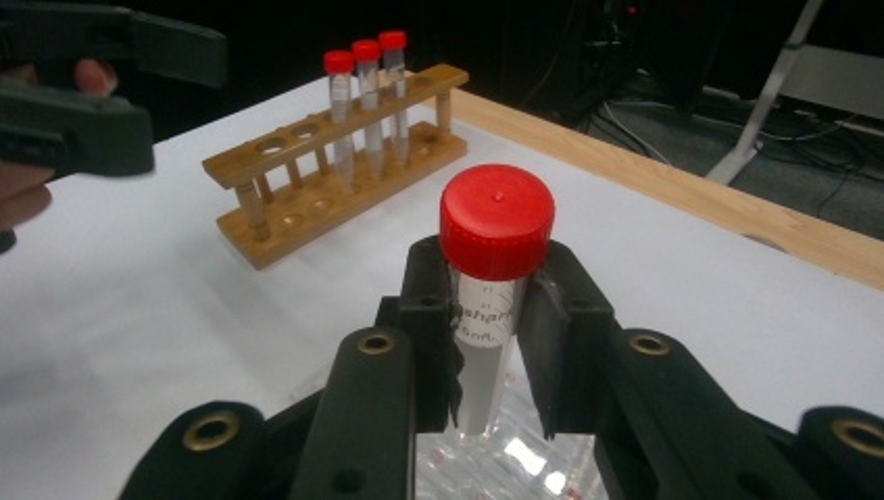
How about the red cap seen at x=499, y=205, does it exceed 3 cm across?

no

